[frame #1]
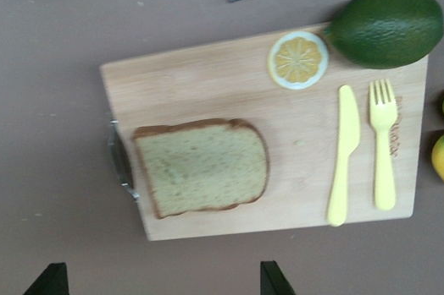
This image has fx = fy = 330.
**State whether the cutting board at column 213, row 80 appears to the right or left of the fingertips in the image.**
right

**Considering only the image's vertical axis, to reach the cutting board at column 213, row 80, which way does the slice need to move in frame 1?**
up

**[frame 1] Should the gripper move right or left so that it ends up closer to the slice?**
right

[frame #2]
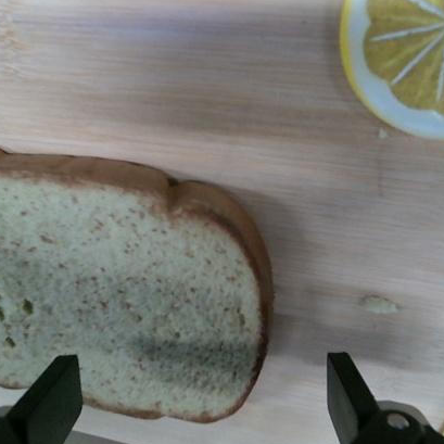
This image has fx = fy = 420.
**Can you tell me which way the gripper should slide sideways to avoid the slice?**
right

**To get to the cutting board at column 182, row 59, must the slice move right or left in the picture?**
right

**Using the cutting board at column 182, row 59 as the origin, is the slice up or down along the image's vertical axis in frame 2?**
down

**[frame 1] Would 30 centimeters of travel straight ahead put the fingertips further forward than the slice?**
yes

